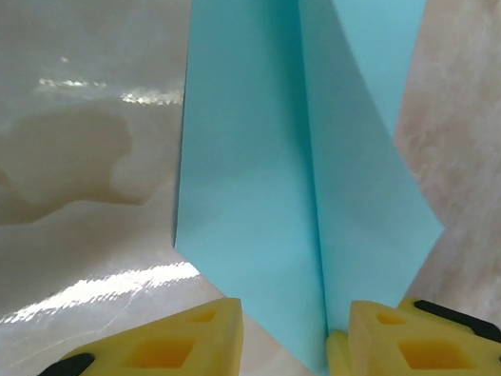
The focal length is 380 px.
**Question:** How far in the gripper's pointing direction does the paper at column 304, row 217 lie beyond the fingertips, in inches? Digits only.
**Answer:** 2.2

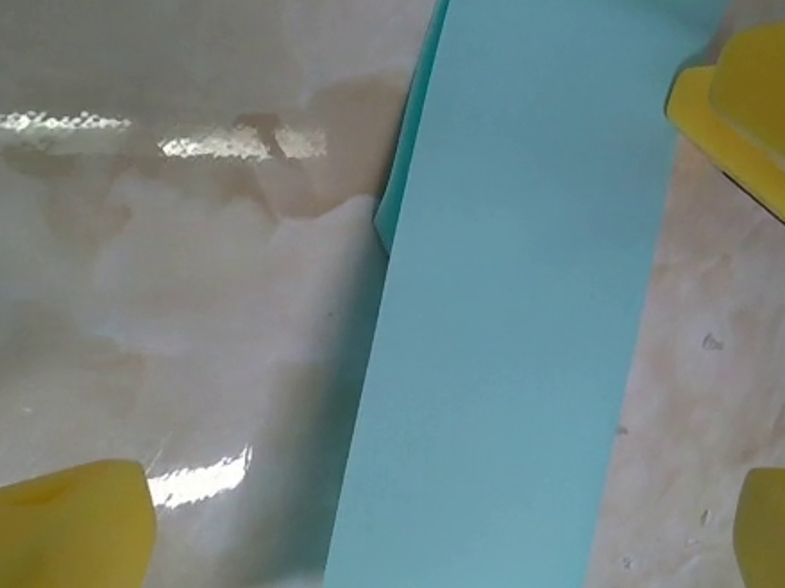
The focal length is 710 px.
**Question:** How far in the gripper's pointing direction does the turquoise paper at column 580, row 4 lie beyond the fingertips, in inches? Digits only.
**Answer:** 4.4

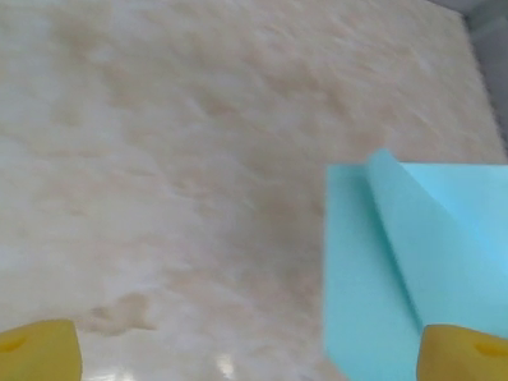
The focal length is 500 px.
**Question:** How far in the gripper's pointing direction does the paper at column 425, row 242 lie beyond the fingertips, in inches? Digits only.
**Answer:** 4.7

